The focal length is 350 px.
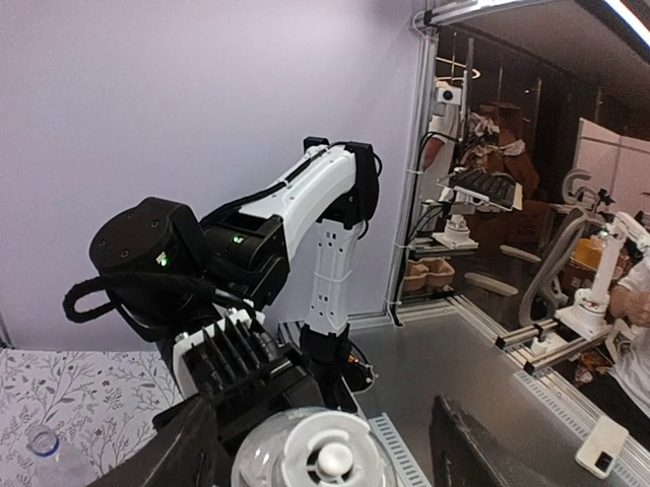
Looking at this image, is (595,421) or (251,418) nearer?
(251,418)

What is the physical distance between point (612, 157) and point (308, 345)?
3630 mm

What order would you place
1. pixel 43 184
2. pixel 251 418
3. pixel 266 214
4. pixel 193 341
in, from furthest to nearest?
pixel 43 184
pixel 266 214
pixel 251 418
pixel 193 341

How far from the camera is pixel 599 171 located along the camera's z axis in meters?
2.641

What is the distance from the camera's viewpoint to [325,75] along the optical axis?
2.136ft

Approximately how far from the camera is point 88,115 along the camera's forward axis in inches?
21.10

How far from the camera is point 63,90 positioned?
0.501 m

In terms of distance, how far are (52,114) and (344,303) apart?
0.668 m

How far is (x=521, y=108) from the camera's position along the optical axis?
3.771 meters

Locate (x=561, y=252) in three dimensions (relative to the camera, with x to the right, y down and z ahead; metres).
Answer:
(1.027, 0.055, 1.246)

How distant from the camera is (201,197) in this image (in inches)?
26.14

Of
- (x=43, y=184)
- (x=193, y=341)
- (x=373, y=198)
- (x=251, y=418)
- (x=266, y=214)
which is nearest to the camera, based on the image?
(x=193, y=341)

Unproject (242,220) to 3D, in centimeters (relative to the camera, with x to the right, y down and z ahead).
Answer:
(-7.2, -1.7, 30.5)

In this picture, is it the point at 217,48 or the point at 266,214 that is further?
the point at 217,48

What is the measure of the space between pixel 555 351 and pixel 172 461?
3.028 ft

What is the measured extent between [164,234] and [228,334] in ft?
0.292

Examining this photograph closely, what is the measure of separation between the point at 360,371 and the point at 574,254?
1798mm

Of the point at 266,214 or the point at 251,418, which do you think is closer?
the point at 251,418

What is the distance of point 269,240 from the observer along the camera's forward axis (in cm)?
28.0

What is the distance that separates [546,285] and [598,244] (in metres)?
0.727

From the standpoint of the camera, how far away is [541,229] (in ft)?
11.879

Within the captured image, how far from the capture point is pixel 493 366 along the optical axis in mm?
697

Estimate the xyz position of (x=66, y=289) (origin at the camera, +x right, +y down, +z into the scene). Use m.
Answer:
(-0.575, 0.113, 0.629)
